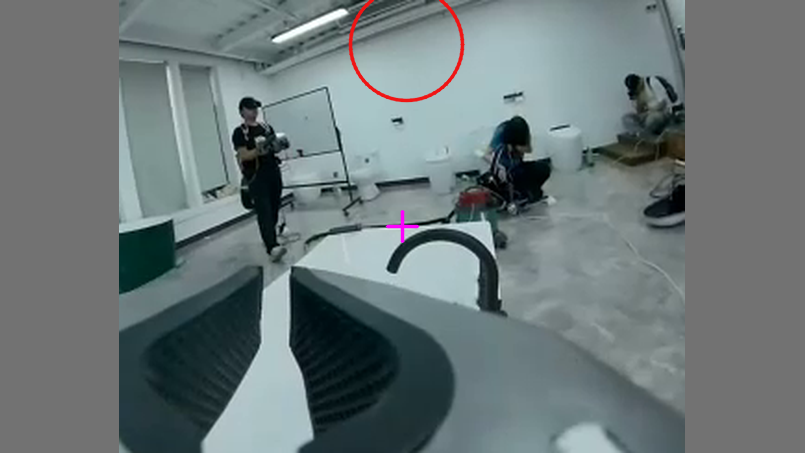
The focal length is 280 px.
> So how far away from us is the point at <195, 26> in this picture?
235 cm.
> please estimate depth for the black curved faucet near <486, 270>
58 cm.
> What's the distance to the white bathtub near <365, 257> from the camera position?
126 cm.
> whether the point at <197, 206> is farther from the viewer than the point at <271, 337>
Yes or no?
Yes.
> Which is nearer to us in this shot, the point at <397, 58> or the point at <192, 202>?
The point at <192, 202>.
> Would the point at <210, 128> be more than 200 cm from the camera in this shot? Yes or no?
Yes.
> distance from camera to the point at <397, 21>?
365 cm.
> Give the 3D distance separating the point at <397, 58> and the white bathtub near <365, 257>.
407 cm.
